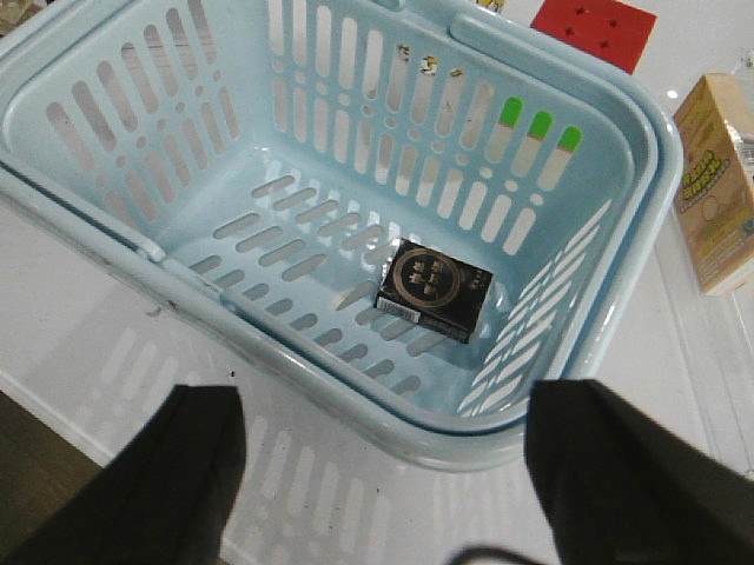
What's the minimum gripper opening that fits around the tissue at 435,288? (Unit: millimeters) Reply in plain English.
Width-wise, the tissue at 435,288 comes in at 72 millimeters.
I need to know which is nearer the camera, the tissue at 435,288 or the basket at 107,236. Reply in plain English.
Of the two, the tissue at 435,288 and the basket at 107,236, the one nearest the camera is the basket.
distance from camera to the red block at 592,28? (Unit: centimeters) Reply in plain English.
In camera coordinates, the red block at 592,28 has a depth of 46.6 centimeters.
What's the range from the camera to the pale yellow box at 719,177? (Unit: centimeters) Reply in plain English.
The pale yellow box at 719,177 sits 43.7 centimeters from the camera.
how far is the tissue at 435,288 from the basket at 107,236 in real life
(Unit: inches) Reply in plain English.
Measured point to point, the basket at 107,236 and the tissue at 435,288 are 8.9 inches apart.
